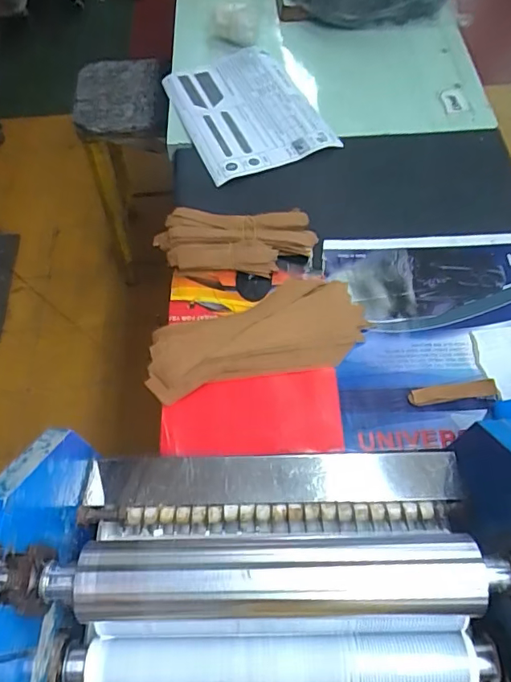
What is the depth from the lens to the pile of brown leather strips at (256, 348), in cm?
59.0
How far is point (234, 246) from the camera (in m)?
0.64
